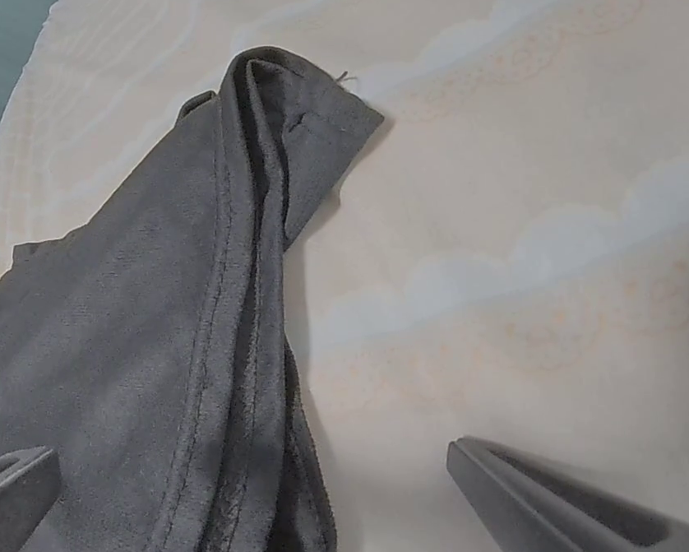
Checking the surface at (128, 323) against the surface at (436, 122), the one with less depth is the surface at (436, 122).
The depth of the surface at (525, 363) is 0.09 m.
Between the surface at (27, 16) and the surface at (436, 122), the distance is 2.08 m.
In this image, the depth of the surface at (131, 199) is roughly 0.16 m.
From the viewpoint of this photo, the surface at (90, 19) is 0.47 m away.
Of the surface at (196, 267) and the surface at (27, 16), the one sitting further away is the surface at (27, 16).
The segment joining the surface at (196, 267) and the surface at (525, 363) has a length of 0.10 m.
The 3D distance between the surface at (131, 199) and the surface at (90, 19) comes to 0.52 m.
